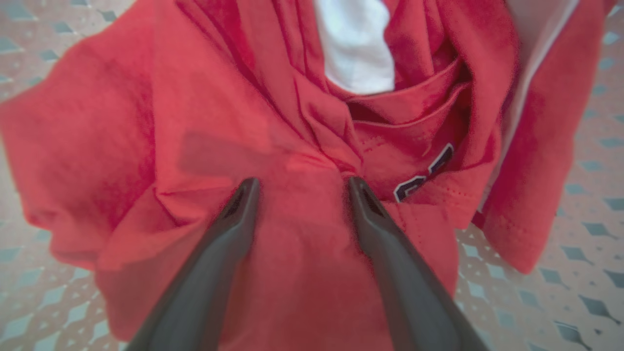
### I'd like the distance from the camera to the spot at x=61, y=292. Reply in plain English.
10.2 cm, roughly.

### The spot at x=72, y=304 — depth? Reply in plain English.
Estimated at 10.3 cm.

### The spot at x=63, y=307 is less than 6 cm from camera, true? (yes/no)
No.

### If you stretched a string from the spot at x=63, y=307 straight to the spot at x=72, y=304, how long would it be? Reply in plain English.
My estimate is 0.3 cm.

